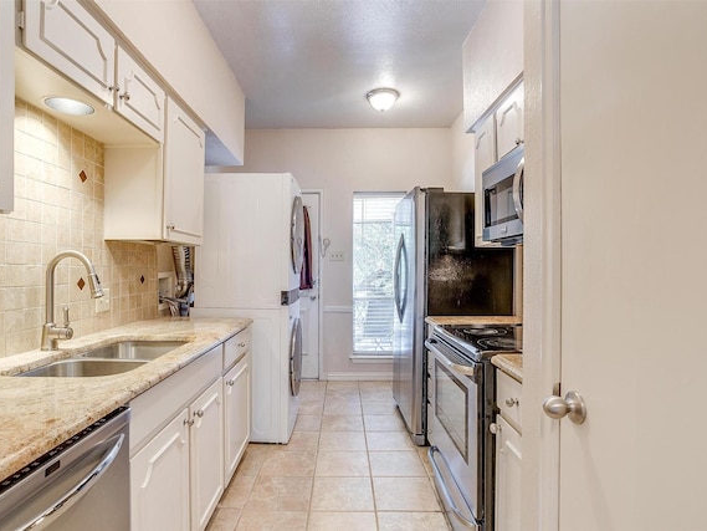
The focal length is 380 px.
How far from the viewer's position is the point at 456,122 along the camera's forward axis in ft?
12.2

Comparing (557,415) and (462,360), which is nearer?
(557,415)

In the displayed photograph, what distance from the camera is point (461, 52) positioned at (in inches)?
100

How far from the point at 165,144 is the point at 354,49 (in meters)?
1.41

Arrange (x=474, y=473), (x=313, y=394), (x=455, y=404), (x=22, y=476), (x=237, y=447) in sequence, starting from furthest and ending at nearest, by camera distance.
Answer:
(x=313, y=394)
(x=237, y=447)
(x=455, y=404)
(x=474, y=473)
(x=22, y=476)

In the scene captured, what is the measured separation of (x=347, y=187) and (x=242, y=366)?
232 cm

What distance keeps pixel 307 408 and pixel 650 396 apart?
114 inches

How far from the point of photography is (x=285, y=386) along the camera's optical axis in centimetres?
251

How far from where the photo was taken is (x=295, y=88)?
119 inches

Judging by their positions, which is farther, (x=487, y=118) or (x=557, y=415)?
(x=487, y=118)

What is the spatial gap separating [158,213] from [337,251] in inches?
89.8

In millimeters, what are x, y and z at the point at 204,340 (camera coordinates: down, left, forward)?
(335, 672, 1671)

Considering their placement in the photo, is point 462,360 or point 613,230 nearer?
point 613,230

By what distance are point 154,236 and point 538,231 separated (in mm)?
1699

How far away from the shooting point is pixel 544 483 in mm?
877

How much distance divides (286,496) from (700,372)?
1.99 meters

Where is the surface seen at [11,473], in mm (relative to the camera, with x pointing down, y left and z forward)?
(351, 579, 621)

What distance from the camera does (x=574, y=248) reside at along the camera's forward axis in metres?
0.80

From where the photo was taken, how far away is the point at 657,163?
602 mm

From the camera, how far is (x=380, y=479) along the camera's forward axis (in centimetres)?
216

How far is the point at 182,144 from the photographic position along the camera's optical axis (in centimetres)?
200

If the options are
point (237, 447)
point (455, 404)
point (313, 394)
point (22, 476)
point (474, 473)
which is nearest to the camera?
point (22, 476)

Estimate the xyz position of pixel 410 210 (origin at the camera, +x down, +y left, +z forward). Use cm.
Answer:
(-39, -40, 269)
